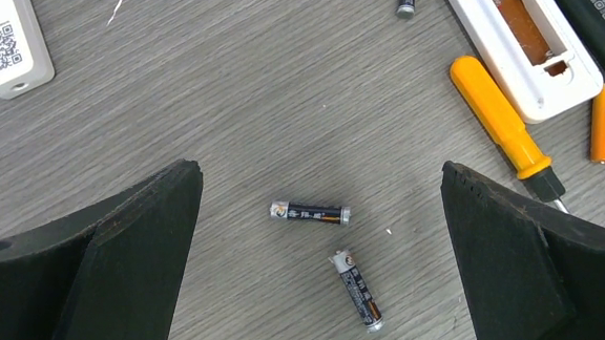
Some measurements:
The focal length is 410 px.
Centering the tool tip on the orange battery at (604,102) calls for a sideways translation of 15.1 cm right.
Comparing the screwdriver at (494,110) with the white remote at (22,63), the fingertips are nearer to the screwdriver.
Distance from the claw tips to the dark battery at (289,210) is estimated at 7.6 cm.
From the viewpoint of this photo, the orange battery at (604,102) is 22.0 cm away.
